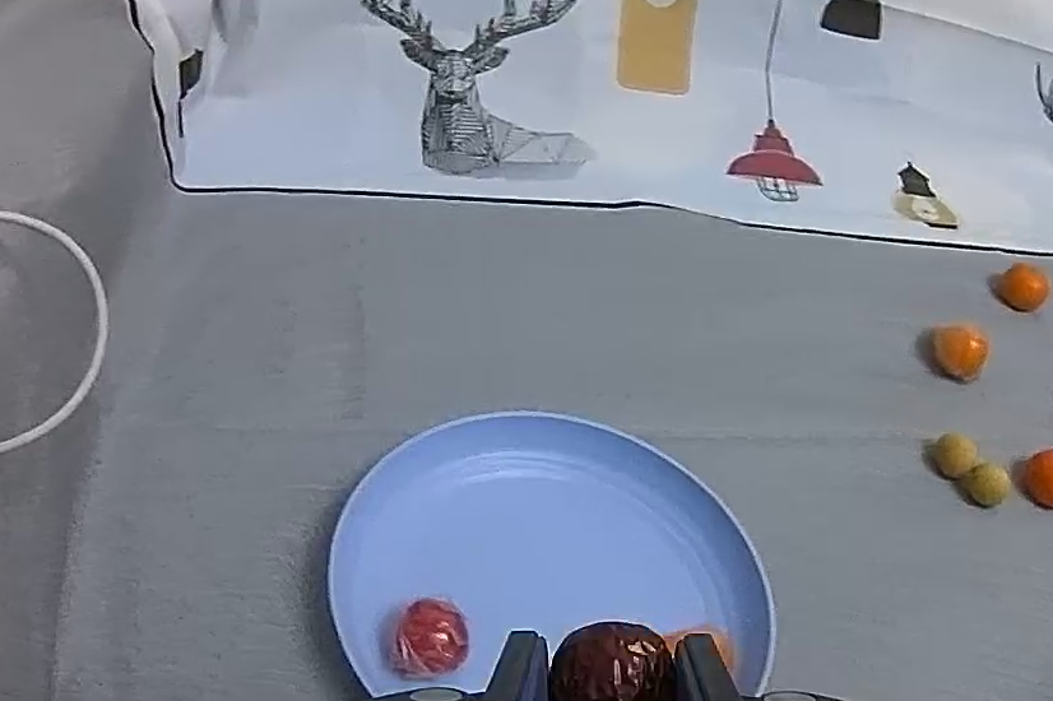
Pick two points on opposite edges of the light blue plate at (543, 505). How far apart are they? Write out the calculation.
True span ≈ 19.8 cm
Edge pixels: (327, 555), (754, 548)
Apparent span = √((754 - 327)² + (555 - 548)²) = 427 px
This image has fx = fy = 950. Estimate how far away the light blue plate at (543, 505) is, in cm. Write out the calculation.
Distance from the camera = focal length × true span / apparent span = 950 × 19.8 / 427 = 44.1 cm
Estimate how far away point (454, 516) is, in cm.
43.8
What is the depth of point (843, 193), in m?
0.733
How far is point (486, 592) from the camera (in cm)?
41.8
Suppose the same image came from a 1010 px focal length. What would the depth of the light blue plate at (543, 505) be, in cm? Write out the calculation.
Distance from the camera = focal length × true span / apparent span = 1010 × 19.8 / 427 = 46.8 cm
